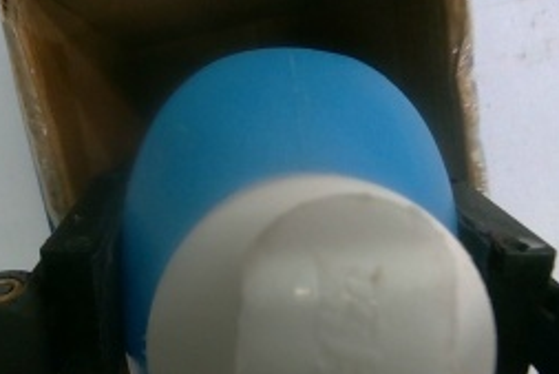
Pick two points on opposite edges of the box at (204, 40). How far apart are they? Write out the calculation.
Actual size ≈ 9.6 cm
Edge pixels: (13, 59), (464, 16)
Size in pixels = √((464 − 13)² + (59 − 16)²) = 453 px
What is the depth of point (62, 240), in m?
0.074
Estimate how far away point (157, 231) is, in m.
0.075
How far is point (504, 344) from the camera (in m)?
0.074
